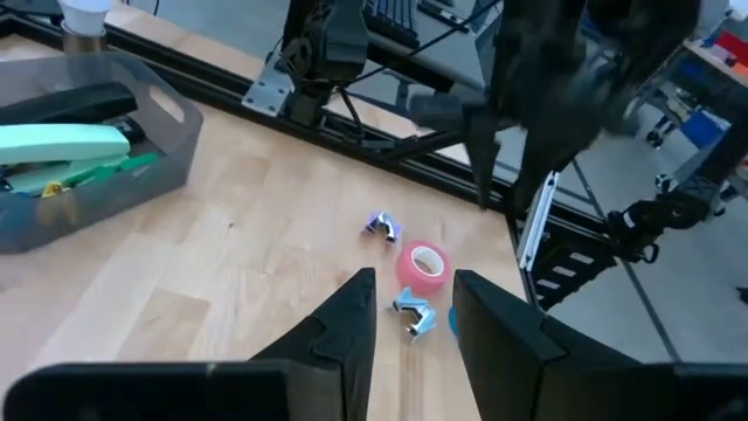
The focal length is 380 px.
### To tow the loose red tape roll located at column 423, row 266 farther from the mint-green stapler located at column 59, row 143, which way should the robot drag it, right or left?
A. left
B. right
B

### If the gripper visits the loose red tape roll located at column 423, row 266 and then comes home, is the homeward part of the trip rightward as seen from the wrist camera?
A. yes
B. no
B

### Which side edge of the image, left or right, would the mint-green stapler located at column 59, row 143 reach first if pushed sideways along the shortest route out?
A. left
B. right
A

